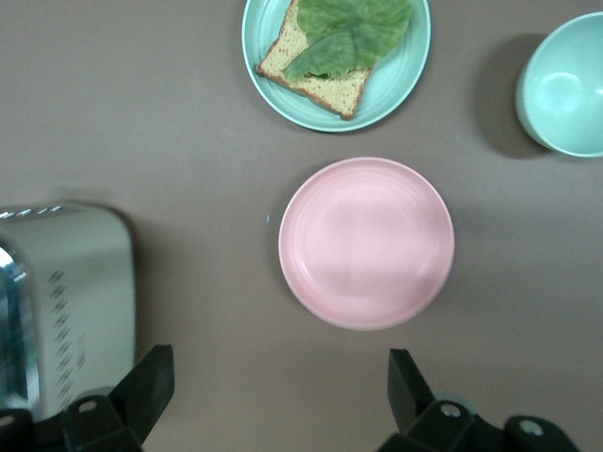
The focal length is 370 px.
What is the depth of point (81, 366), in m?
0.354
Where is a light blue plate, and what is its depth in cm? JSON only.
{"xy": [394, 77], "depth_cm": 40.2}
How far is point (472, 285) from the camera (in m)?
0.443
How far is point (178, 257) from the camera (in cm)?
45.4
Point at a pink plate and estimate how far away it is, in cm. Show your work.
Location: (367, 234)
Edges: (279, 243), (453, 243)
Span in the image = 453 - 279 = 174 px
Physical span ~ 20.2 cm
Distance = focal length * physical span / span in the image = 370 * 20.2 / 174 = 43.0 cm
